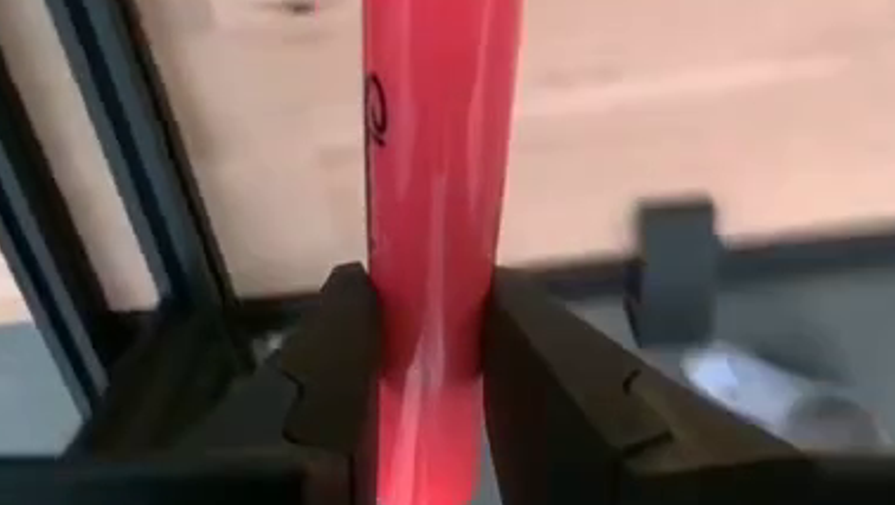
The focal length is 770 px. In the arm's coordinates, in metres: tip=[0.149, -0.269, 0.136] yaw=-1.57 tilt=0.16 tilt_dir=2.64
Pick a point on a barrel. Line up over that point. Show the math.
Barrel: at (427, 254)
Going straight down, the gripper lands at: (434, 309)
Gap right in the image ~ -0.002 m
Gap up in the image ~ 0.018 m
Image right, in the arm's axes = (cos(yaw), sin(yaw)) = (cos(-1.57), sin(-1.57)) = (0.001, -1.000)
Image up, in the arm's axes = (-sin(yaw), cos(yaw)) = (1.000, 0.001)
Move = gap right * image right + gap up * image up = -0.002 * (0.001, -1.000) + 0.018 * (1.000, 0.001) = (0.018, 0.002) m
New position = tip + move = (0.149, -0.269) + (0.018, 0.002) = (0.167, -0.267) m
Distance to move = sqrt(0.018**2 + 0.002**2) = 0.018 m
Lined up already (within 0.02 m)? 0.018 < 0.02, so yes
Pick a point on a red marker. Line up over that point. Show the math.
Red marker: at (443, 98)
Going straight down, the gripper lands at: (434, 309)
Gap right in the image ~ -0.001 m
Gap up in the image ~ 0.037 m
Image right, in the arm's axes = (cos(yaw), sin(yaw)) = (cos(-1.57), sin(-1.57)) = (0.001, -1.000)
Image up, in the arm's axes = (-sin(yaw), cos(yaw)) = (1.000, 0.001)
Move = gap right * image right + gap up * image up = -0.001 * (0.001, -1.000) + 0.037 * (1.000, 0.001) = (0.037, 0.001) m
New position = tip + move = (0.149, -0.269) + (0.037, 0.001) = (0.186, -0.268) m
Distance to move = sqrt(0.037**2 + 0.001**2) = 0.037 m
Lined up already (within 0.02 m)? 0.037 >= 0.02, so no
